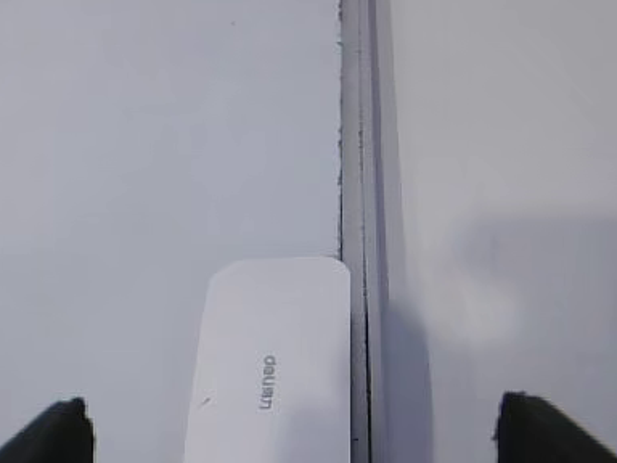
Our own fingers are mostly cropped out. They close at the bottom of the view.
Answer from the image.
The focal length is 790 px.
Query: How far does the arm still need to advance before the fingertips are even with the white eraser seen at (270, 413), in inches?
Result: 5.7 in
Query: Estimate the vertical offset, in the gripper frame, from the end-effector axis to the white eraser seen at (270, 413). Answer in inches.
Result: down 3.6 in
